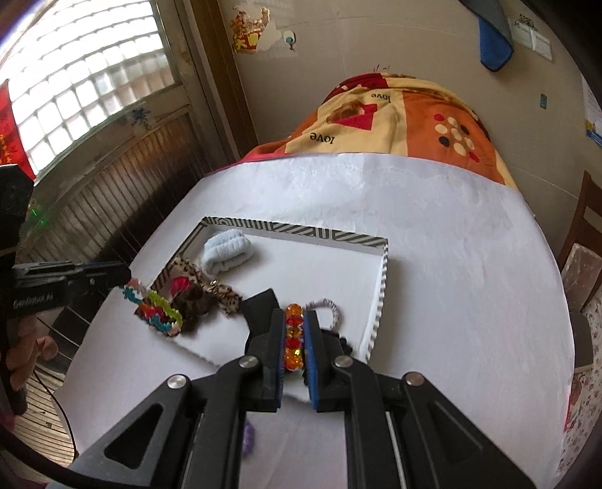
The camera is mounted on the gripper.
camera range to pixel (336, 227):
37 cm
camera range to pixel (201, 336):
29 cm
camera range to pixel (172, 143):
56 cm
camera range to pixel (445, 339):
22 cm
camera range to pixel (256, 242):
39 cm
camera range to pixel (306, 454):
18 cm
